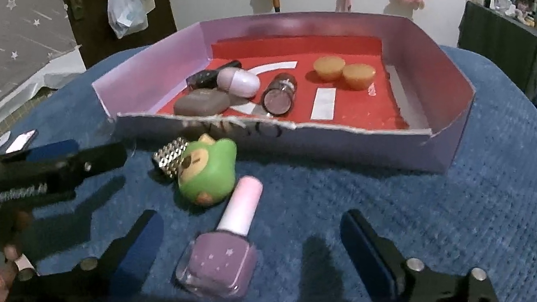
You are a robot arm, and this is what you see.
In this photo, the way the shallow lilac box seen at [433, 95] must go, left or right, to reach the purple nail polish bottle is left.
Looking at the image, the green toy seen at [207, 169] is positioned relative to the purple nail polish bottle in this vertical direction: up.
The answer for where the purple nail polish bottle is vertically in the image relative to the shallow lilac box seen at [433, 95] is down.
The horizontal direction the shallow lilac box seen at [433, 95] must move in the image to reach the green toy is left.
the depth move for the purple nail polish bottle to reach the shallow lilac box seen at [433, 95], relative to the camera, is farther
